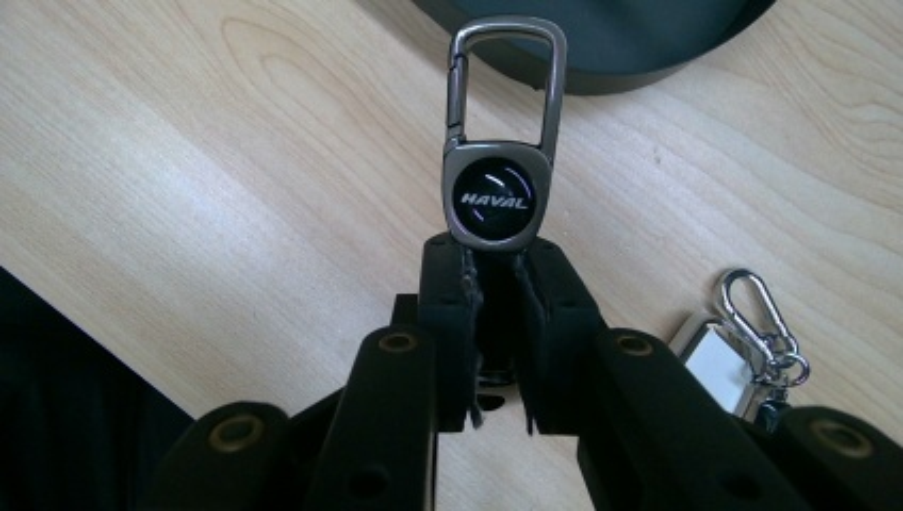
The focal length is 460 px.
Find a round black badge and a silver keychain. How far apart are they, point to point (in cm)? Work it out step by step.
Round black badge: at (493, 196), depth: about 7.9 cm
Silver keychain: at (744, 360), depth: about 19.0 cm
Gap in the image plane: about 12.6 cm
Depth gap = 19.0 - 7.9 = 11.1 cm
Distance = sqrt(gap in the image plane^2 + depth gap^2) = sqrt(12.6^2 + 11.1^2) = 16.8 cm
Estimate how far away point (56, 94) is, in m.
0.188
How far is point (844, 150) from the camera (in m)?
0.196
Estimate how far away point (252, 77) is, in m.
0.189
